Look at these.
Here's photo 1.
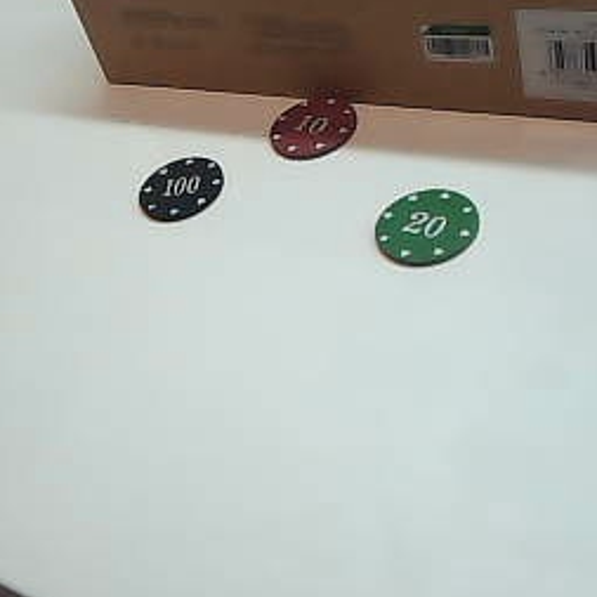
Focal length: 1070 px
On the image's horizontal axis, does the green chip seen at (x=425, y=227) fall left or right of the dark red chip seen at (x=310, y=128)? right
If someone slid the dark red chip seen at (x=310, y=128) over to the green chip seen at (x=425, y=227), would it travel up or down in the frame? down
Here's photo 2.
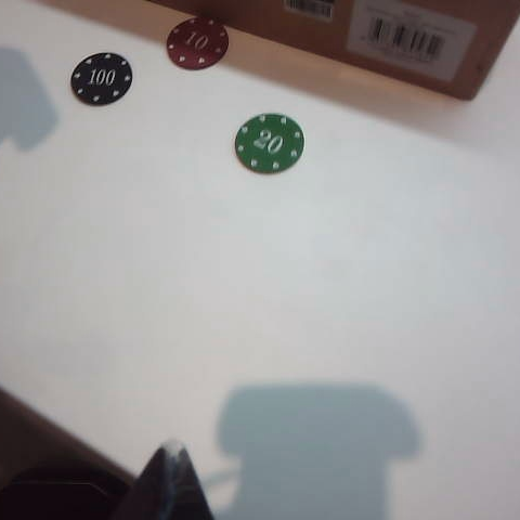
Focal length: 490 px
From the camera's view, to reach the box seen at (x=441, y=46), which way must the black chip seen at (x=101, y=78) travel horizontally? right
